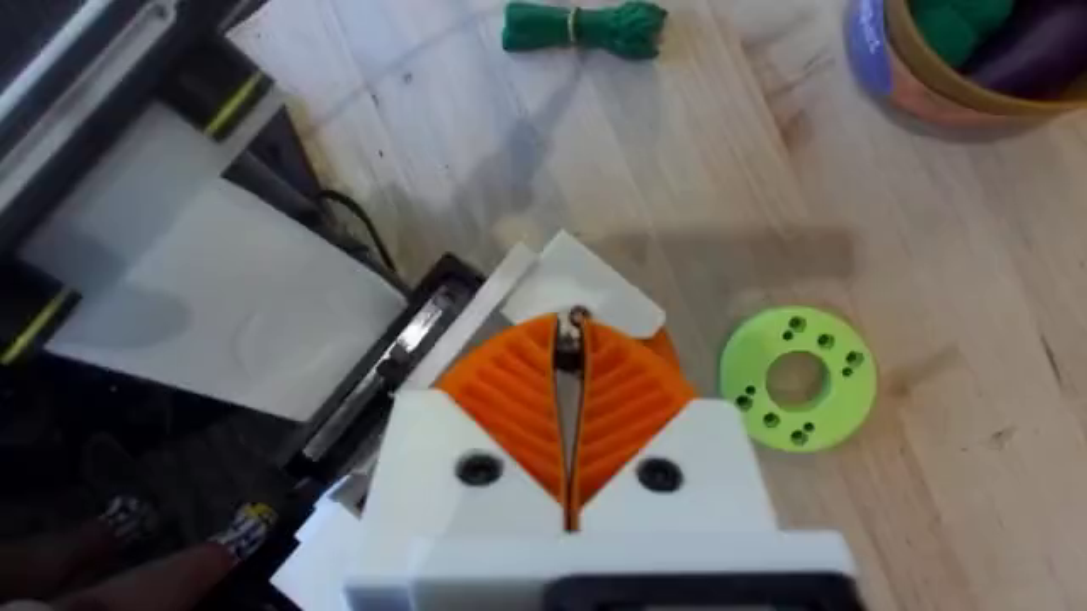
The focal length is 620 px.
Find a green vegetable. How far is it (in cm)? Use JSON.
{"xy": [585, 26], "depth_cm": 37.5}
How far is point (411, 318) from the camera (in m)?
0.234
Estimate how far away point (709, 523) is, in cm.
10.5
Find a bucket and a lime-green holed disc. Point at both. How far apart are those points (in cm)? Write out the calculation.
Bucket: pixel (951, 77), depth ≈ 29.0 cm
Lime-green holed disc: pixel (799, 377), depth ≈ 38.8 cm
Difference in the image plane ≈ 15.7 cm
Depth difference = 38.8 − 29.0 = 9.8 cm
Straight-line distance = √(difference in the image plane² + depth difference²) = √(15.7² + 9.8²) = 18.5 cm
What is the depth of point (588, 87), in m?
0.394
